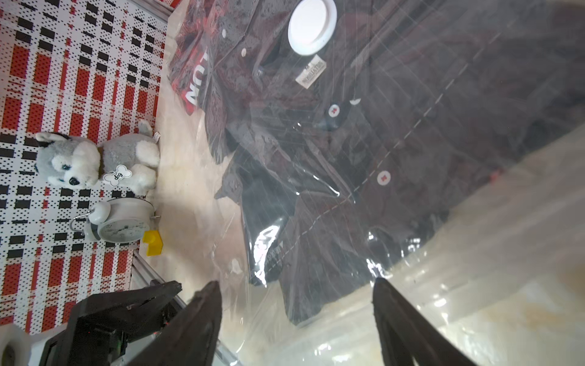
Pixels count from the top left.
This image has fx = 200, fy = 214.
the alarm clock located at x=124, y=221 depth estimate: 0.484 m
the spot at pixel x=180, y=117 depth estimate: 0.515 m
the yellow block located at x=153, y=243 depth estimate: 0.505 m
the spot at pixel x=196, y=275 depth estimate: 0.387 m
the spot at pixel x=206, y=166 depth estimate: 0.403 m
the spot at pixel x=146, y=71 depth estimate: 0.672 m
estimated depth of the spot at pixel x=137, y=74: 0.657 m
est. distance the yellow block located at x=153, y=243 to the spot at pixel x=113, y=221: 0.094 m
